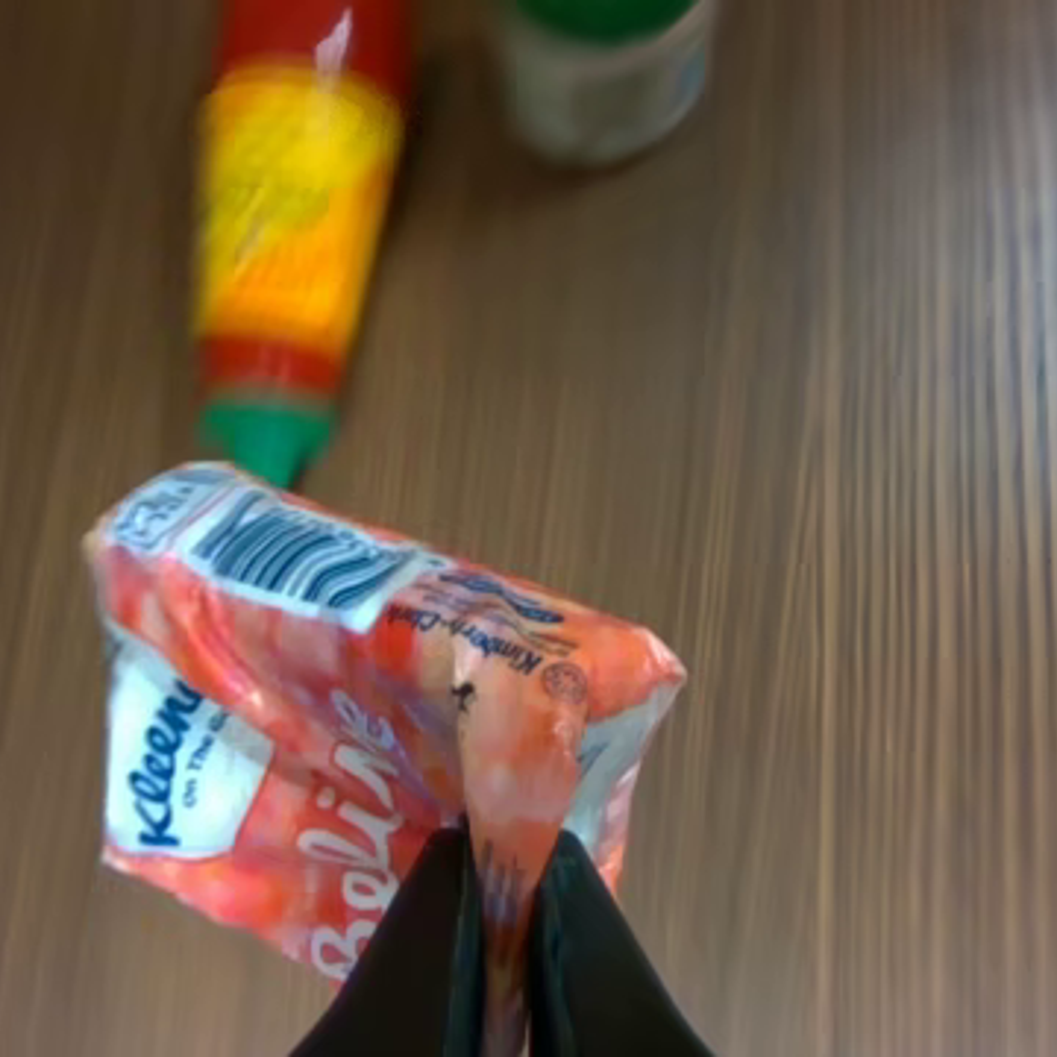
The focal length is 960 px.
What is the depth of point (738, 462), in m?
0.30
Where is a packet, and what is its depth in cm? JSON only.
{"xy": [371, 694], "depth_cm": 10.0}
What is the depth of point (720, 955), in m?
0.27
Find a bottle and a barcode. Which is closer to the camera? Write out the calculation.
Bottle: pixel (606, 57), depth ≈ 26.7 cm
Barcode: pixel (292, 559), depth ≈ 11.0 cm
Depths: 11.0 < 26.7
Closer to the camera: barcode
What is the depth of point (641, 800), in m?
0.28
